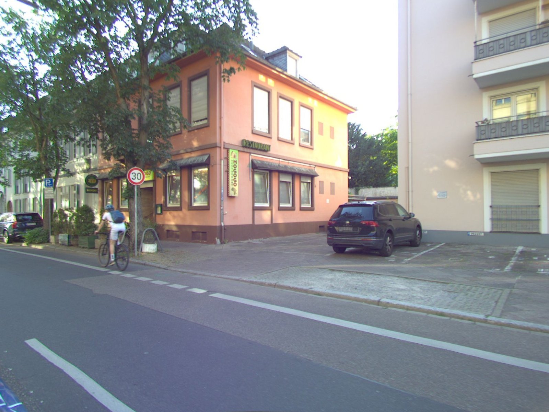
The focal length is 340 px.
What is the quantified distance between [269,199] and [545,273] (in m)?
11.6

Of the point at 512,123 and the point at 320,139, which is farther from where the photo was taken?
the point at 320,139

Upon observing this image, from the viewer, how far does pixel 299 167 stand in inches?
756

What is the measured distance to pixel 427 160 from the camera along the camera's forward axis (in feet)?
45.3

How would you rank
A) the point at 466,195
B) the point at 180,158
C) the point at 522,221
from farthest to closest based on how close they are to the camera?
the point at 180,158 > the point at 466,195 > the point at 522,221

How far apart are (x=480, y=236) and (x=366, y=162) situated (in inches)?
969

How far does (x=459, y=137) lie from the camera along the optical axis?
1313 centimetres

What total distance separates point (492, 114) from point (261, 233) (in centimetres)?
1033

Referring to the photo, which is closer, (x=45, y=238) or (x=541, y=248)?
(x=541, y=248)

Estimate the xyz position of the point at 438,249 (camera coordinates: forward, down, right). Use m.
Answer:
(11.41, 1.39, 5.33)

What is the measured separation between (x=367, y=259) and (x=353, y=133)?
31418 millimetres

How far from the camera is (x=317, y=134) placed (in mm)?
21043

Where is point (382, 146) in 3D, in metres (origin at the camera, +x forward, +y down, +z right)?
(39.60, -6.60, 12.21)

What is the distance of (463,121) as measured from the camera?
13.1 meters

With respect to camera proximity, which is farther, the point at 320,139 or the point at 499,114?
the point at 320,139

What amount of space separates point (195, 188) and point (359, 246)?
27.7 feet

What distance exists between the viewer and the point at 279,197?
18.0m

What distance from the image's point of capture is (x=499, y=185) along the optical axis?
12408mm

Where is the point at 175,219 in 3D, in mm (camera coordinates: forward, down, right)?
(16246, 623, -4769)

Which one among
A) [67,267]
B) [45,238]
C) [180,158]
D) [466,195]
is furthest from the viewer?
[45,238]

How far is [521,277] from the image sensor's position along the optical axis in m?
7.31

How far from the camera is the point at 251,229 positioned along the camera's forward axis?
632 inches

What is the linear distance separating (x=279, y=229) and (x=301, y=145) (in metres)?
5.11
